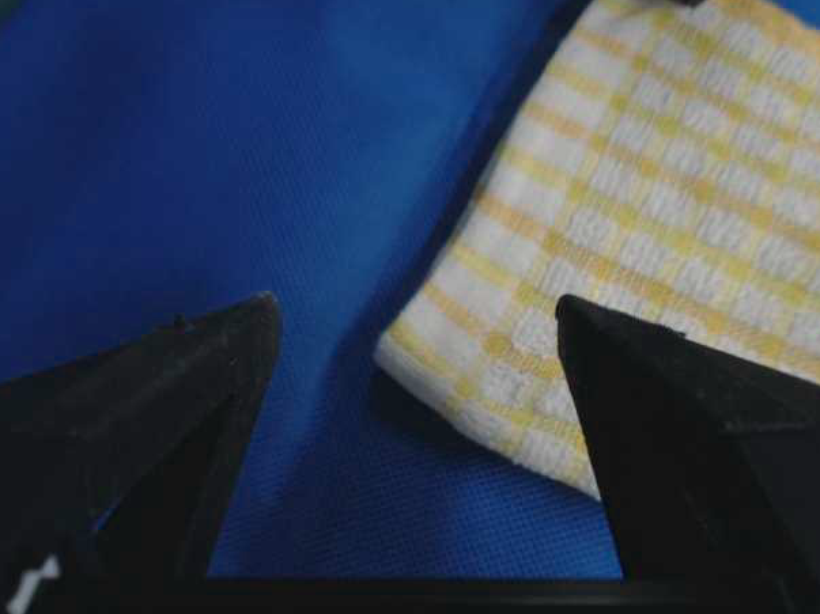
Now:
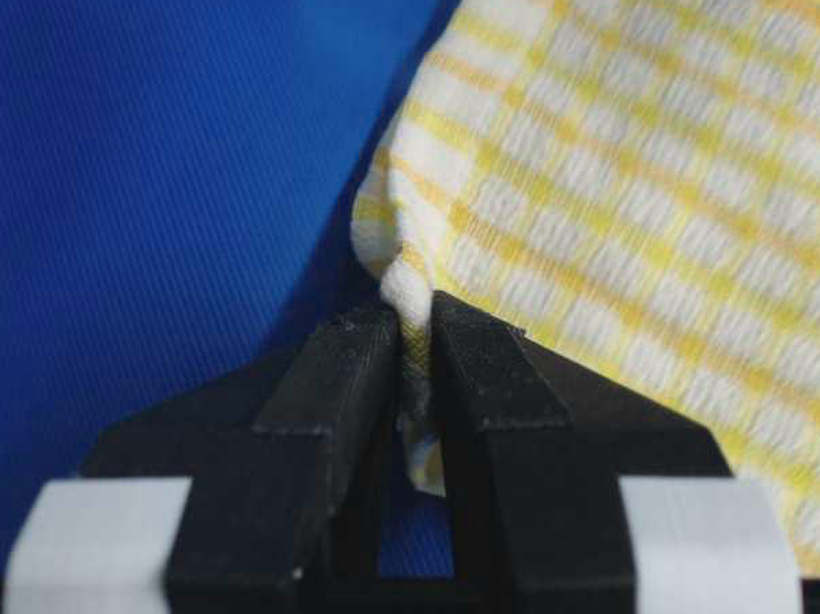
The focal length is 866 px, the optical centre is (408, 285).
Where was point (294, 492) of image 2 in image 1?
on the gripper
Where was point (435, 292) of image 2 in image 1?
moved
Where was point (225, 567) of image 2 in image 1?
on the gripper
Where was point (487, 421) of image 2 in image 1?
on the gripper
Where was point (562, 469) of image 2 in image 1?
on the gripper
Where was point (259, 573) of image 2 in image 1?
on the gripper
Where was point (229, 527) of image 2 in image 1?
on the gripper
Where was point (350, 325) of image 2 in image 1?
on the gripper
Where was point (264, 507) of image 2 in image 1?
on the gripper
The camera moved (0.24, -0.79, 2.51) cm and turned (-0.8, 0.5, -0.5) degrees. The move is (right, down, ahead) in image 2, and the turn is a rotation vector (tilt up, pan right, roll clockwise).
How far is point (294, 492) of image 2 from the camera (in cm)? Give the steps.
In image 1: it moves with the camera, so can't triangulate
Depth by eye ≈ 7.8 cm
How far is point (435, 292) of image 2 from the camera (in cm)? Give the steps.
In image 1: it moved, so can't triangulate
Depth by eye ≈ 15.9 cm
